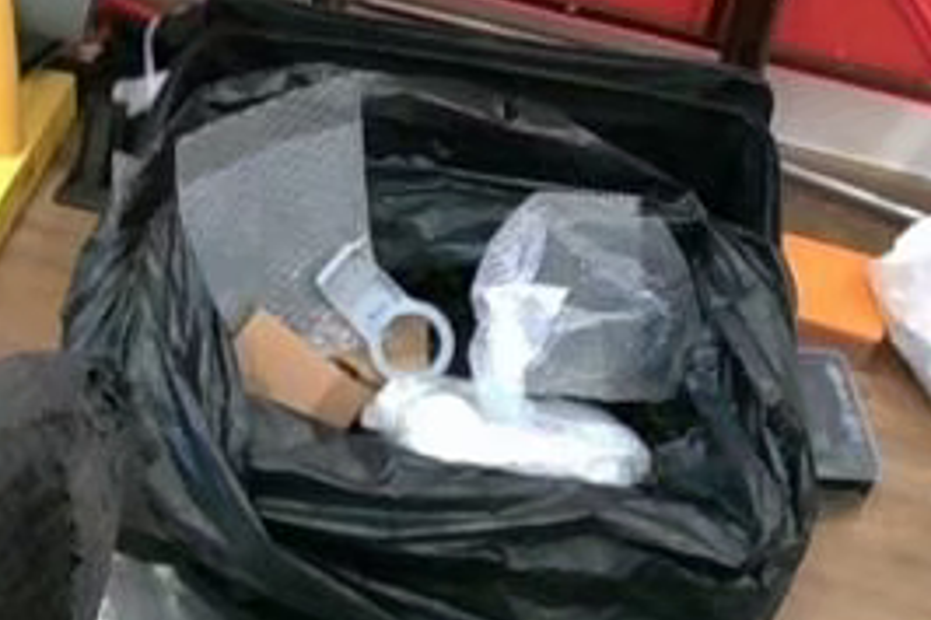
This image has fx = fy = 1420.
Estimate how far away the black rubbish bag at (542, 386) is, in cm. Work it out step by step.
Real size: about 47.4 cm
Endpoints: (66, 313), (803, 426)
Size in the image = sqrt((803 - 66)^2 + (426 - 313)^2) = 746 px
Depth = focal length * real size / size in the image = 1420 * 47.4 / 746 = 90.2 cm
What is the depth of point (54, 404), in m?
0.089
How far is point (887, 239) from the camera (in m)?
1.357
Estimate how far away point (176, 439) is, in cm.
85.2
